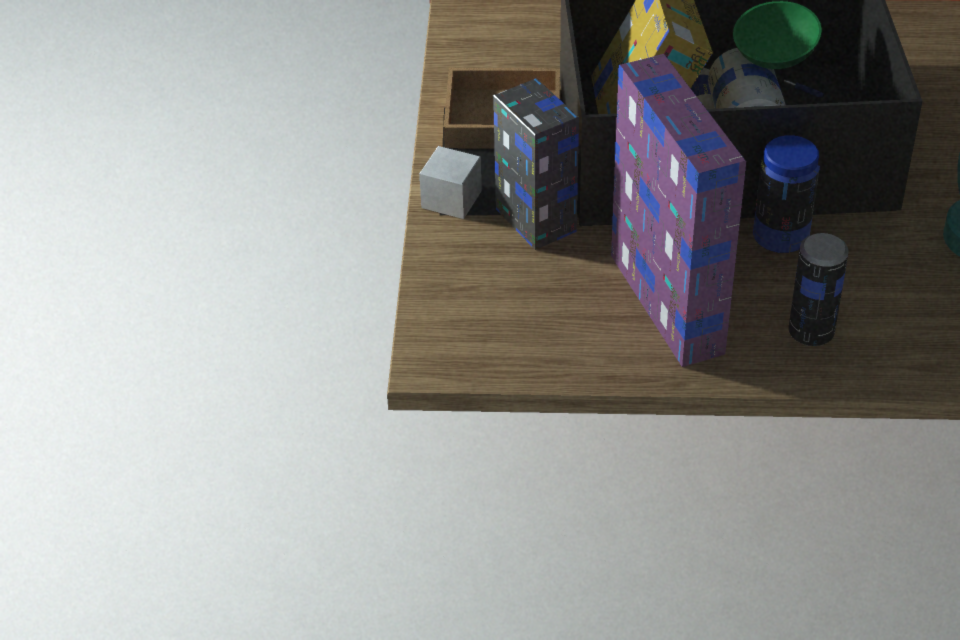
Give me the range from the camera to the box near x=675, y=208. Answer in a sentence.
Answer:
It's 1.88 metres away.
If you stretched a string from the can near x=818, y=289 straight to the bowl near x=777, y=34, how long would it be? Answer in a sentence.
Answer:
It comes to 0.43 metres.
What's the depth to the spot at x=720, y=347? Answer in a sentence.
Answer:
It's roughly 1.99 metres from the lens.
